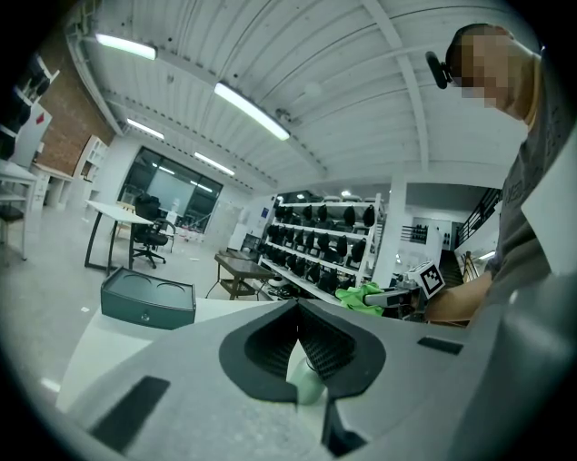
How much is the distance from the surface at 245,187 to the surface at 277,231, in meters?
3.454 m
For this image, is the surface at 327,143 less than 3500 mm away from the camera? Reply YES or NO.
YES
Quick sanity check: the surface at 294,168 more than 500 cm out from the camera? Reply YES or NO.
NO
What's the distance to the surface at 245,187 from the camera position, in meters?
5.204 m
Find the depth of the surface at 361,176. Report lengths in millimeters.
2202 mm
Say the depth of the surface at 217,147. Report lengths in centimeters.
309.0 cm
